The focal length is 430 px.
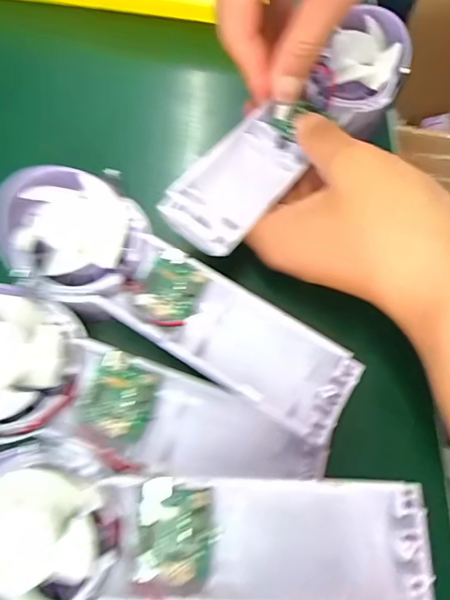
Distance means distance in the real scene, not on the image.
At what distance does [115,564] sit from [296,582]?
0.218ft

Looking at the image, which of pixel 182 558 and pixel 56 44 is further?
pixel 56 44

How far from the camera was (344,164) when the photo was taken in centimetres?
18.3

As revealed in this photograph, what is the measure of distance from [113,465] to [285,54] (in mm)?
204

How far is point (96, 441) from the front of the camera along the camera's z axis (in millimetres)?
180

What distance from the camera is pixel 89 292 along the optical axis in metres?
0.201

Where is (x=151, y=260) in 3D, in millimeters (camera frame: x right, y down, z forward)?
(-35, -19, 209)

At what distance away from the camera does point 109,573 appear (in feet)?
0.518

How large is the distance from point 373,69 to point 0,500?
265mm

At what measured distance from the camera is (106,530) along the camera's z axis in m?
0.161

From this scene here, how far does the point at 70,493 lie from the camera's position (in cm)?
15.7

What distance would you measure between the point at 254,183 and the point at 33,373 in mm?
143

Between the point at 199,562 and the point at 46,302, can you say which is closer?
the point at 199,562

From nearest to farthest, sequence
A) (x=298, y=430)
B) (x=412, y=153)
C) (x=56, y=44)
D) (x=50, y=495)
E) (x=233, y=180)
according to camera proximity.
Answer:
(x=50, y=495) → (x=298, y=430) → (x=233, y=180) → (x=56, y=44) → (x=412, y=153)

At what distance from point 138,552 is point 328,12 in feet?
0.774

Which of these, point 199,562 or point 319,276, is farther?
point 319,276

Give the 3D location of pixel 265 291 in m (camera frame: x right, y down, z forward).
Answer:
(0.023, -0.005, 0.239)

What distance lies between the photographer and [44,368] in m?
0.177

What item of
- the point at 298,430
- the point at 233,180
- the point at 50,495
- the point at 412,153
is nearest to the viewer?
the point at 50,495

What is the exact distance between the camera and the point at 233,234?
0.211m

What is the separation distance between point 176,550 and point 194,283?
0.108 meters

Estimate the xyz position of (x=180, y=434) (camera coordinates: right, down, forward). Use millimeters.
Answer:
(-20, 60, 195)

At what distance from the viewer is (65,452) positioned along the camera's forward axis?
6.77 inches
